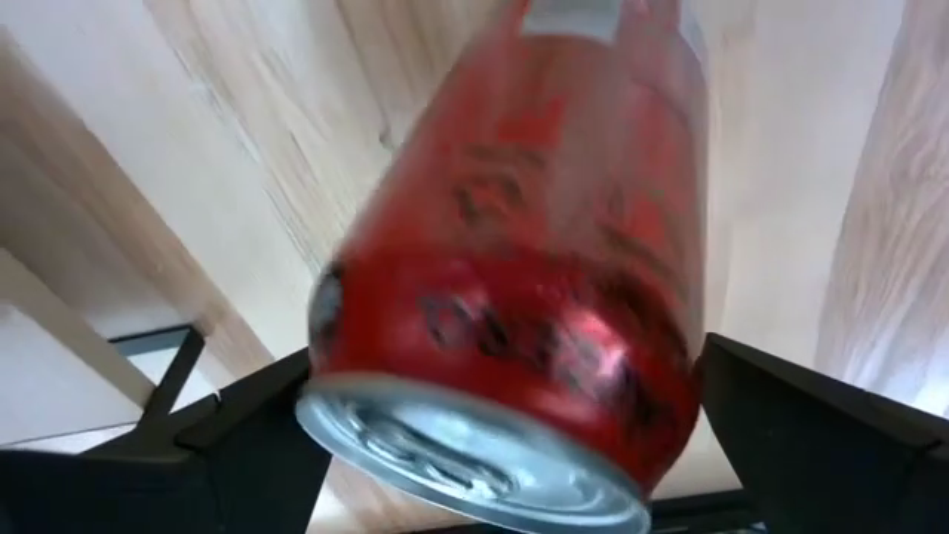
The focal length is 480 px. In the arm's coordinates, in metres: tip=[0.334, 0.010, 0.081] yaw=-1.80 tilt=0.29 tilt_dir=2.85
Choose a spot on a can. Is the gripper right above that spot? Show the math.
Can: at (506, 306)
Spot straight below the gripper: (507, 138)
Error right in the image ~ -0.005 m
Error up in the image ~ 0.039 m (as if seen from straight overhead; perspective puts the point's pixel below the landing spot)
Image right, in the arm's axes = (cos(yaw), sin(yaw)) = (cos(-1.80), sin(-1.80)) = (-0.227, -0.974)
Image up, in the arm's axes = (-sin(yaw), cos(yaw)) = (0.974, -0.227)
Move = error right * image right + error up * image up = -0.005 * (-0.227, -0.974) + 0.039 * (0.974, -0.227) = (0.039, -0.004) m
New position = tip + move = (0.334, 0.010) + (0.039, -0.004) = (0.373, 0.006) m
Distance to move = sqrt(0.039**2 + (-0.004)**2) = 0.039 m
Lined up (within 0.02 m)? 0.039 >= 0.02, so no
